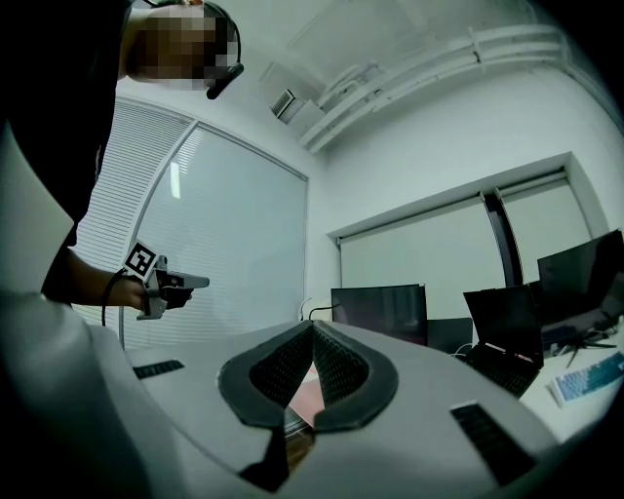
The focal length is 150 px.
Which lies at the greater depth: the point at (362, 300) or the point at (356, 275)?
The point at (356, 275) is further away.
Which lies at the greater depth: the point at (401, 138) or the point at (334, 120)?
The point at (334, 120) is further away.
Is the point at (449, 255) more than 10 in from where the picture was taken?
yep
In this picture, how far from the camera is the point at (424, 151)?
It's about 34.3 in away.
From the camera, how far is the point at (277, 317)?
Maybe 38.1 in.
